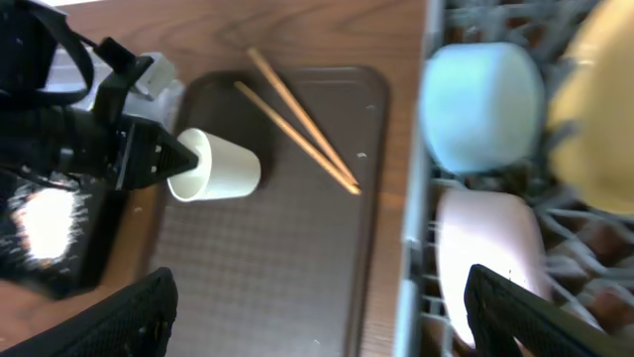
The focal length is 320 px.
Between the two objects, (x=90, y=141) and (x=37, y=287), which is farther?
(x=37, y=287)

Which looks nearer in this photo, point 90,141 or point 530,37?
point 90,141

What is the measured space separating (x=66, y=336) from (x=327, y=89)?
1.286 feet

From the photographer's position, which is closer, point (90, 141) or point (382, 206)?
point (90, 141)

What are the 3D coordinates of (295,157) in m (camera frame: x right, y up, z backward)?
(-0.023, 0.025, -0.406)

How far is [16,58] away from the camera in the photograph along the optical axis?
22.1 centimetres

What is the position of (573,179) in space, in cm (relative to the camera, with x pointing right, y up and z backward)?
(22.0, -0.3, -27.0)

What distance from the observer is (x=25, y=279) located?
0.469m

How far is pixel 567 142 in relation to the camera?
283 mm

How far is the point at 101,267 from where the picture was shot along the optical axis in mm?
444

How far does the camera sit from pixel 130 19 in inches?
22.81

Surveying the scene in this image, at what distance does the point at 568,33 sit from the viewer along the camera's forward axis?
1.066 feet

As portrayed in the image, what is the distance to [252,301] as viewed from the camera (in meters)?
0.375

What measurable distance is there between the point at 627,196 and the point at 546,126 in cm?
9.3

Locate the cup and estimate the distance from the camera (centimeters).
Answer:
(223, 166), 34.8 centimeters

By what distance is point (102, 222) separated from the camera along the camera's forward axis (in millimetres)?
438

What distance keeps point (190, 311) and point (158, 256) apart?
88 millimetres

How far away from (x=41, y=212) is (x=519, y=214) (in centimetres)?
64.8

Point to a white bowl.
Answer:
[490, 259]
